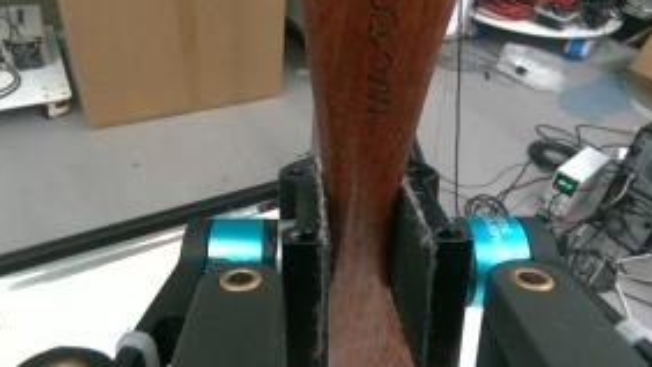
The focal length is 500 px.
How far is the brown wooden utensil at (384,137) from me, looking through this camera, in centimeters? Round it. 8
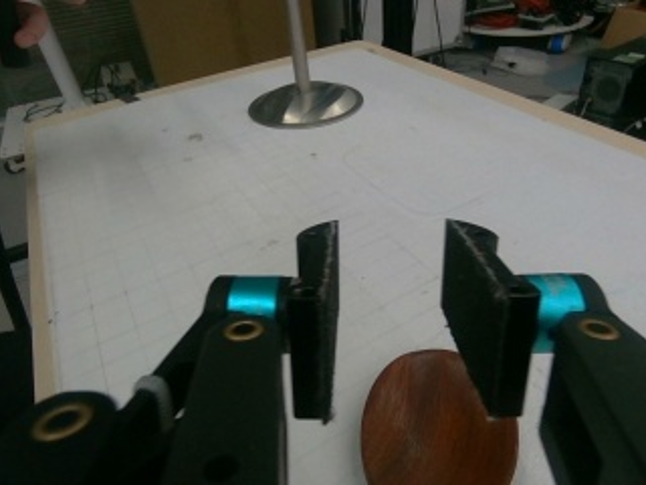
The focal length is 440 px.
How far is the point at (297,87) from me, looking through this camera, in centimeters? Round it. 56
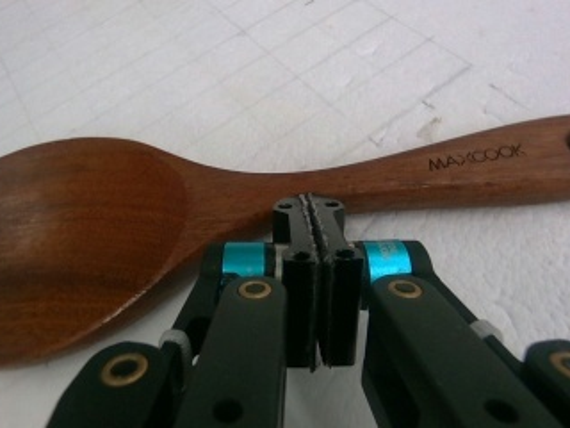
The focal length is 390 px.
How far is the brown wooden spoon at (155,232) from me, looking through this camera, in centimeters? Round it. 9
